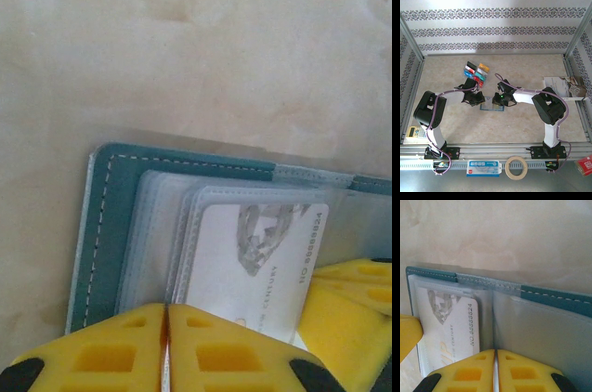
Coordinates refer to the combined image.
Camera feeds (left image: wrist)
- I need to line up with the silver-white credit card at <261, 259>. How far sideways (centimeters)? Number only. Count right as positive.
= 2.7
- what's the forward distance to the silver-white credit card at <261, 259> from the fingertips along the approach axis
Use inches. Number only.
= 0.6
